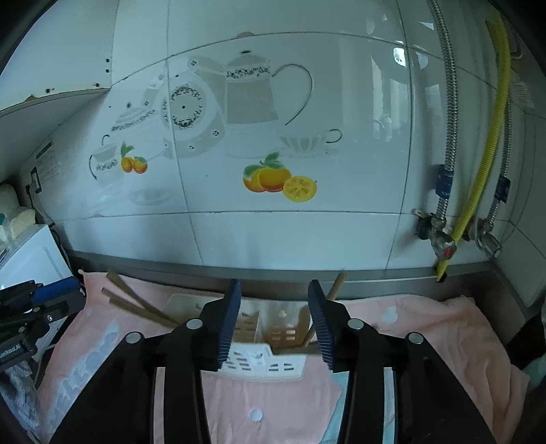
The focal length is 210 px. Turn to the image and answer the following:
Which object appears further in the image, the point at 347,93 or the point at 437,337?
the point at 437,337

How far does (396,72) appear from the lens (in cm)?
17.3

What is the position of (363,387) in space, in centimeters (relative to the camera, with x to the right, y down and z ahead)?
(3.0, 5.0, 5.0)

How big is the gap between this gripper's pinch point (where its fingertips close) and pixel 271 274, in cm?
22.3

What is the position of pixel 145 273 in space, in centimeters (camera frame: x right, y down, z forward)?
(-26.9, 8.7, 38.2)

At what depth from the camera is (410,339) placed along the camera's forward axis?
65 millimetres

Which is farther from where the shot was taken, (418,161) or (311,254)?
(311,254)

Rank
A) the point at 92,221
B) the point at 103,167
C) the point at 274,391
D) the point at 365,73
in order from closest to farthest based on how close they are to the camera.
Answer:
the point at 365,73, the point at 274,391, the point at 103,167, the point at 92,221

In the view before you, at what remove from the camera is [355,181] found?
0.859 feet

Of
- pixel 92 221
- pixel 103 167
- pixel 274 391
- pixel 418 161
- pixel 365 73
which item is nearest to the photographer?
pixel 365 73

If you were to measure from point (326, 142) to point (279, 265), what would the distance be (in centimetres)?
20.8

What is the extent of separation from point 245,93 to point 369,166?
0.186m

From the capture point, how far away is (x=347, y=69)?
7.33 inches

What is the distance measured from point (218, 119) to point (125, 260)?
1.250 ft

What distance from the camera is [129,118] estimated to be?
241 mm

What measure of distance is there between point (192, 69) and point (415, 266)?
478 mm

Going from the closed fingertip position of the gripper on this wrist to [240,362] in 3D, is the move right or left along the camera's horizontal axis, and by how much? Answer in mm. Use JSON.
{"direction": "left", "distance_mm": 44}

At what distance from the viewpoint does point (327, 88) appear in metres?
0.205

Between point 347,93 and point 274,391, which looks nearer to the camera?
point 347,93

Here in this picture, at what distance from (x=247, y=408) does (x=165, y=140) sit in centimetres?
42.3

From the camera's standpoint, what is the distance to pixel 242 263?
1.176 ft

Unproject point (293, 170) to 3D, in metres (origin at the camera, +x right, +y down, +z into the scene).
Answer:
(0.028, -0.081, 0.266)

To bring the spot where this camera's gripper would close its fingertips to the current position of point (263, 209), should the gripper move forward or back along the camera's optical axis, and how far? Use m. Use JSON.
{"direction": "forward", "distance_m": 0.172}

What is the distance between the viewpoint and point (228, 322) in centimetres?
8.9

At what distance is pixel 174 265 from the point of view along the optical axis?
38.1cm

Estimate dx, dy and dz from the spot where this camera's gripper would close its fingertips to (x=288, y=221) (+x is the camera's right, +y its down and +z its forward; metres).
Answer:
(0.023, -0.052, 0.177)

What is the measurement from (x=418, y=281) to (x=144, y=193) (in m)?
0.506
